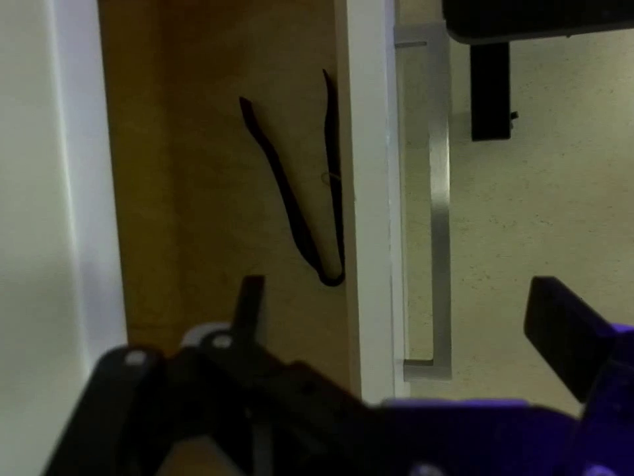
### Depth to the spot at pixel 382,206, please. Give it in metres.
0.259

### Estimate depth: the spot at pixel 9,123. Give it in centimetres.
25.2

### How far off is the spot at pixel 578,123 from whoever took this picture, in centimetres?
98.2

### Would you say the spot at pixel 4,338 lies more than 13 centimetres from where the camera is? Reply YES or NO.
YES.

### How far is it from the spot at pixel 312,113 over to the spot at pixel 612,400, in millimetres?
327

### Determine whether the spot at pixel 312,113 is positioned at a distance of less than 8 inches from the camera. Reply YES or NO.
NO.

